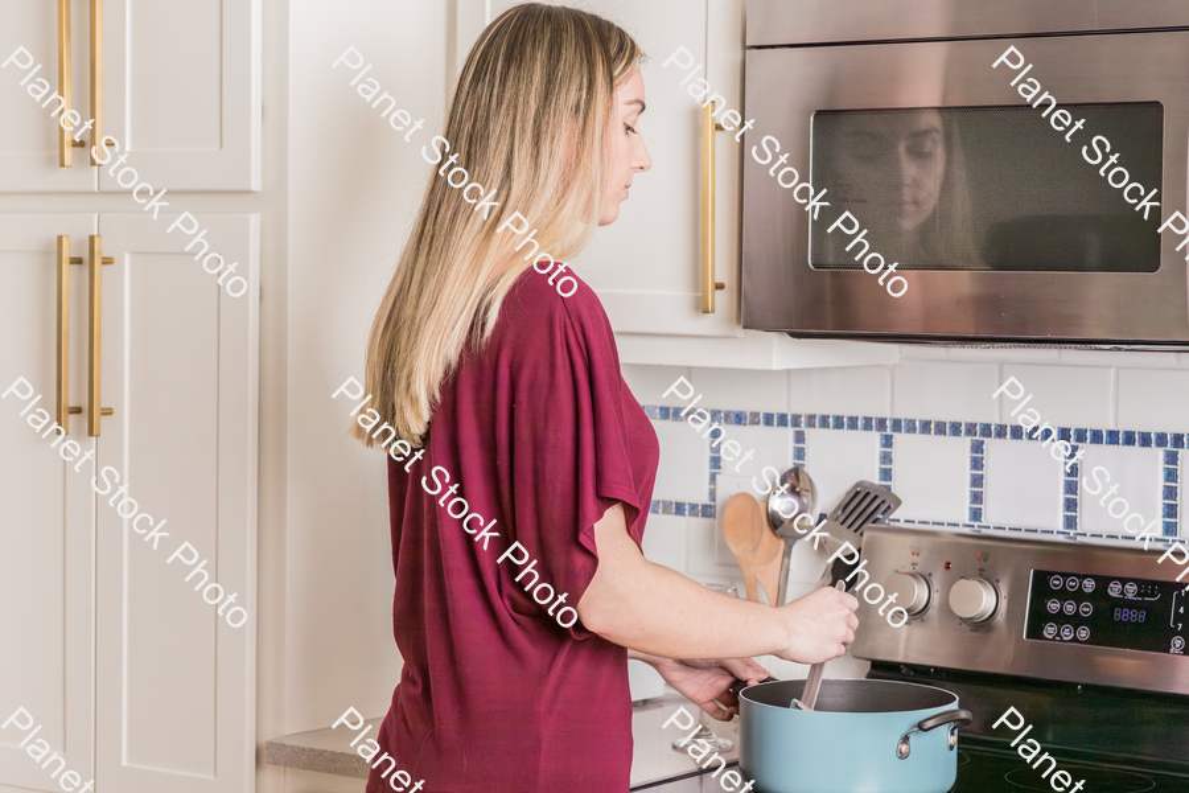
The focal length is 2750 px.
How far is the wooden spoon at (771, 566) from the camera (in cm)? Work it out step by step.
Edge pixels: (763, 515), (773, 606)
Actual size across the line of sight ≈ 12.4 cm
Apparent size = √((773 - 763)² + (606 - 515)²) = 92 px
Depth = focal length · actual size / apparent size = 2750 · 12.4 / 92 = 370.7 cm
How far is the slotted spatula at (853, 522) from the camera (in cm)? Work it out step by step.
Edge pixels: (887, 488), (817, 587)
Actual size across the line of sight ≈ 16.3 cm
Apparent size = √((887 - 817)² + (587 - 488)²) = 121 px
Depth = focal length · actual size / apparent size = 2750 · 16.3 / 121 = 370.5 cm
